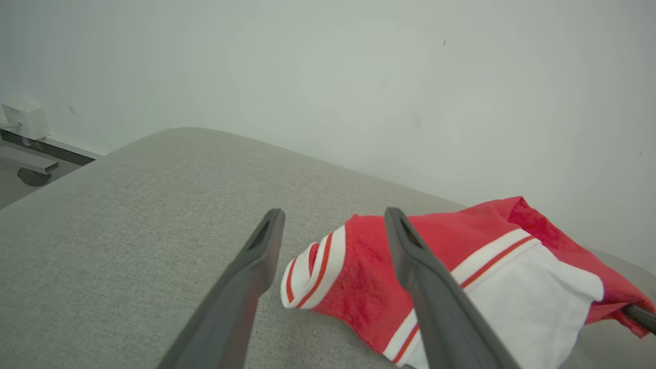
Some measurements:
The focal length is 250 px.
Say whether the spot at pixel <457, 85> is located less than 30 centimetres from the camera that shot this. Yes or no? No
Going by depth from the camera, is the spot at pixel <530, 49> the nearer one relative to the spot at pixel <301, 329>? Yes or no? No
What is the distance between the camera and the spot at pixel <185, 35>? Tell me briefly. Roughly 54.3 centimetres.
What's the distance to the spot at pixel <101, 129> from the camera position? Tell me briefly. Roughly 68.3 centimetres.
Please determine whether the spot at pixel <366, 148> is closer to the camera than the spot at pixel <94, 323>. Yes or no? No
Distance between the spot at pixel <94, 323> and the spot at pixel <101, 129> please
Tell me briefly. Around 75.1 centimetres, point to point.
